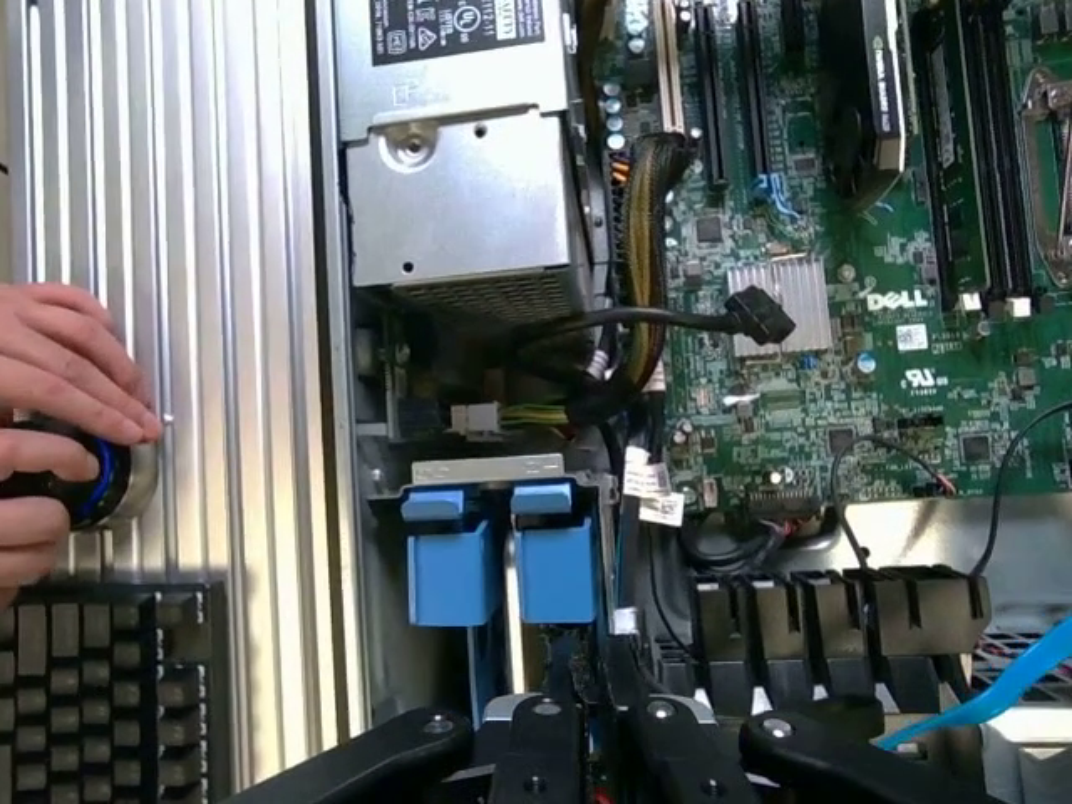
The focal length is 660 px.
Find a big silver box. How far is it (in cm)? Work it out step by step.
Pixel: (456, 141)
Edge pixels: (346, 167), (572, 150)
Size in pixels = √((572 − 346)² + (167 − 150)²) = 227 px
True size ≈ 6.5 cm
Depth = focal length × true size ÷ size in pixels = 660 × 6.5 ÷ 227 = 18.9 cm
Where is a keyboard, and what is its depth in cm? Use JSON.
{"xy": [113, 669], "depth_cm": 33.7}
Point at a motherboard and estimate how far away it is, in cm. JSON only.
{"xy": [913, 263], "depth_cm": 30.8}
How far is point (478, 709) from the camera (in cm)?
21.0
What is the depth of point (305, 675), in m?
0.36
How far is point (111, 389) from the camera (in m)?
0.34
